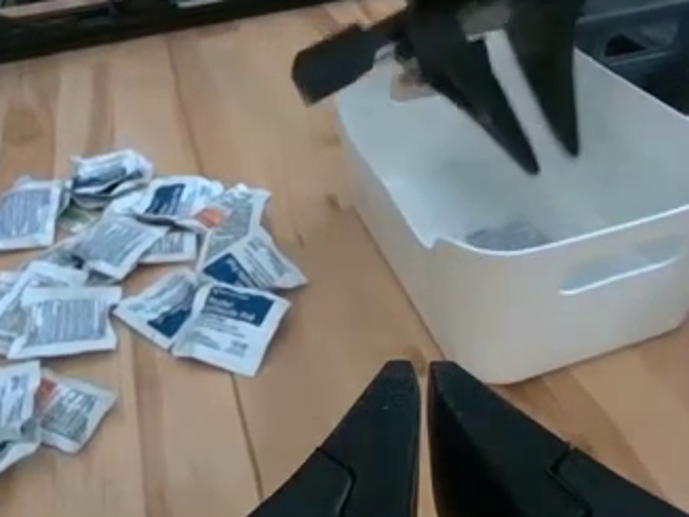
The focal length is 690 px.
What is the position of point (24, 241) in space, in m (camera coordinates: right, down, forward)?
(-0.190, -0.010, 0.415)

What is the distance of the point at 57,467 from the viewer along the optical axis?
0.943ft

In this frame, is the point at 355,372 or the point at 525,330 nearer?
the point at 525,330

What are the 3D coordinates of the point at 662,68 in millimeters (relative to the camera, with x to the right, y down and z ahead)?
(213, -127, 454)

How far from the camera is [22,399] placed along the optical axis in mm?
302

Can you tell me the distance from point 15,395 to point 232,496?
112 millimetres

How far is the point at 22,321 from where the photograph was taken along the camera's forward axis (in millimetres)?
353

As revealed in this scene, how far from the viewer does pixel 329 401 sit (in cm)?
30.2

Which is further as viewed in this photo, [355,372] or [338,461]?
[355,372]

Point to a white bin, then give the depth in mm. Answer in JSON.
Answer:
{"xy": [584, 307], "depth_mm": 273}

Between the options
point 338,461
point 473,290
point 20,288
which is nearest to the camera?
point 338,461

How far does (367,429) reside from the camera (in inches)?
3.13

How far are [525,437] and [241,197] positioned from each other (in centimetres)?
36.2

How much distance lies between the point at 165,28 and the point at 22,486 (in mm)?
534

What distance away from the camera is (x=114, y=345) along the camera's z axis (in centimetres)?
34.1

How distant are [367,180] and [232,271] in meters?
0.087

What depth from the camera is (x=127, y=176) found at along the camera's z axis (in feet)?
1.513

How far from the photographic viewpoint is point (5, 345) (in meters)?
0.345
